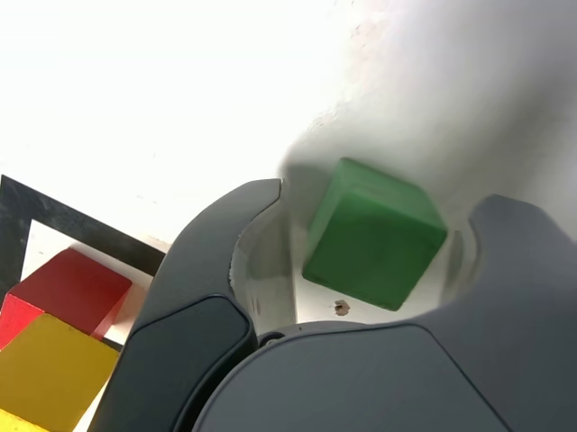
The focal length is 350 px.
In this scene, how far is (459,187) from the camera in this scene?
14.9cm

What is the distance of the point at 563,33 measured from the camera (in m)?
0.122

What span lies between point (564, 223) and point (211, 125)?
0.519 feet

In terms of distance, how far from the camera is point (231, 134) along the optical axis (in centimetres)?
15.0

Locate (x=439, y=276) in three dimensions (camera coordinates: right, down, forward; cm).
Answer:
(7.5, 2.9, 17.0)

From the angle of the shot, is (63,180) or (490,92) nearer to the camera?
(490,92)

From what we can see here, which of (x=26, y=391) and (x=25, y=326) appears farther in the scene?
(x=25, y=326)

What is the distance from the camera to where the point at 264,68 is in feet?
0.451

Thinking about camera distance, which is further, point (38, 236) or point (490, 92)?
point (38, 236)

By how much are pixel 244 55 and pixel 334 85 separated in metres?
0.037

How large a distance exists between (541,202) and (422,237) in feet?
0.232

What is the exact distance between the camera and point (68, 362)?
0.147 metres

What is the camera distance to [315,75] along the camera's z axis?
0.136 meters

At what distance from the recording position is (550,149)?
13.9cm

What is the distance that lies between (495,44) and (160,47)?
0.126 metres

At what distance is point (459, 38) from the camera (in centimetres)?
12.6

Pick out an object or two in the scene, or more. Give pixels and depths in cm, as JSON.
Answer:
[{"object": "small matte green cube", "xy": [374, 233], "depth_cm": 11.9}]

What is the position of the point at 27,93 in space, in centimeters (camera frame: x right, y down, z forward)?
(-11.3, -5.4, 15.3)
